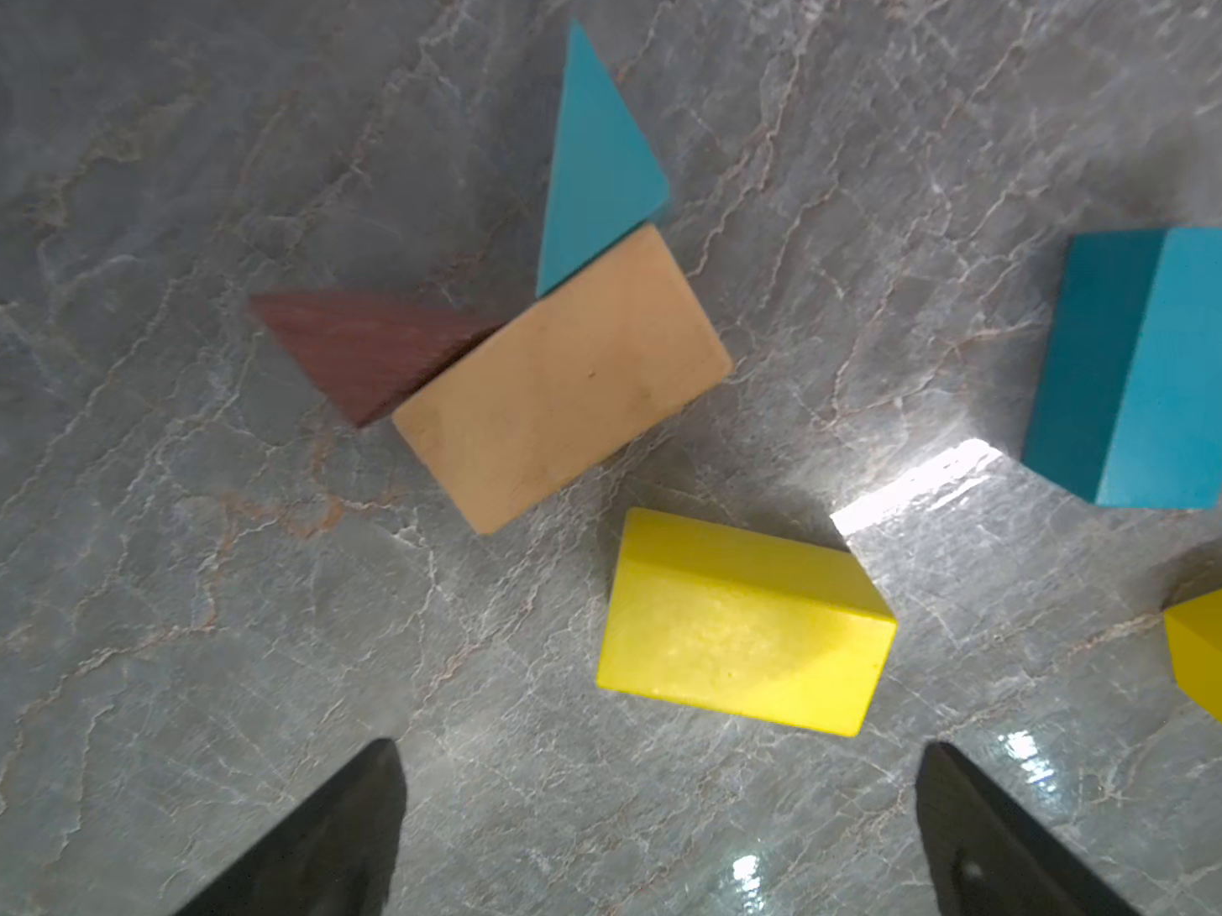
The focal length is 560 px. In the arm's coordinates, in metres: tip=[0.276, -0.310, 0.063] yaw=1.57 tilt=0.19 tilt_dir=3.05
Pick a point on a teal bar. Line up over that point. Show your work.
Teal bar: at (1161, 364)
Going straight down, the gripper lands at: (653, 687)
Offset right in the picture ≈ 0.095 m
Offset up in the picture ≈ 0.061 m
Picture right, in the arm's axes = (cos(yaw), sin(yaw)) = (cos(1.57), sin(1.57)) = (0.001, 1.000)
Picture up, in the arm's axes = (-sin(yaw), cos(yaw)) = (-1.000, 0.001)
Move = offset right × picture right + offset up × picture up = 0.095 × (0.001, 1.000) + 0.061 × (-1.000, 0.001) = (-0.061, 0.095) m
Goal = tip + move = (0.276, -0.310) + (-0.061, 0.095) = (0.215, -0.215) m
Length of the move = √((-0.061)² + 0.095²) = 0.113 m
Lined up already (within 0.02 m)? 0.113 ≥ 0.02, so no
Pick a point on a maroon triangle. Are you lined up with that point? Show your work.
Maroon triangle: at (367, 353)
Going straight down, the gripper lands at: (653, 687)
Offset right in the picture ≈ -0.049 m
Offset up in the picture ≈ 0.064 m
Picture right, in the arm's axes = (cos(yaw), sin(yaw)) = (cos(1.57), sin(1.57)) = (0.001, 1.000)
Picture up, in the arm's axes = (-sin(yaw), cos(yaw)) = (-1.000, 0.001)
Move = offset right × picture right + offset up × picture up = -0.049 × (0.001, 1.000) + 0.064 × (-1.000, 0.001) = (-0.064, -0.049) m
Goal = tip + move = (0.276, -0.310) + (-0.064, -0.049) = (0.212, -0.359) m
Length of the move = √((-0.064)² + (-0.049)²) = 0.081 m
Lined up (within 0.02 m)? 0.081 ≥ 0.02, so no
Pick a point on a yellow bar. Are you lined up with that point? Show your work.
Yellow bar: at (742, 625)
Going straight down, the gripper lands at: (653, 687)
Offset right in the picture ≈ 0.018 m
Offset up in the picture ≈ 0.014 m
Picture right, in the arm's axes = (cos(yaw), sin(yaw)) = (cos(1.57), sin(1.57)) = (0.001, 1.000)
Picture up, in the arm's axes = (-sin(yaw), cos(yaw)) = (-1.000, 0.001)
Move = offset right × picture right + offset up × picture up = 0.018 × (0.001, 1.000) + 0.014 × (-1.000, 0.001) = (-0.014, 0.018) m
Goal = tip + move = (0.276, -0.310) + (-0.014, 0.018) = (0.262, -0.292) m
Length of the move = √((-0.014)² + 0.018²) = 0.023 m
Lined up (within 0.02 m)? 0.023 ≥ 0.02, so no
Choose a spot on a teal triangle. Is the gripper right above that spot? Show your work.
Teal triangle: at (595, 166)
Going straight down, the gripper lands at: (653, 687)
Offset right in the picture ≈ -0.009 m
Offset up in the picture ≈ 0.092 m
Picture right, in the arm's axes = (cos(yaw), sin(yaw)) = (cos(1.57), sin(1.57)) = (0.001, 1.000)
Picture up, in the arm's axes = (-sin(yaw), cos(yaw)) = (-1.000, 0.001)
Move = offset right × picture right + offset up × picture up = -0.009 × (0.001, 1.000) + 0.092 × (-1.000, 0.001) = (-0.092, -0.009) m
Goal = tip + move = (0.276, -0.310) + (-0.092, -0.009) = (0.184, -0.319) m
Length of the move = √((-0.092)² + (-0.009)²) = 0.092 m
Lined up (within 0.02 m)? 0.092 ≥ 0.02, so no
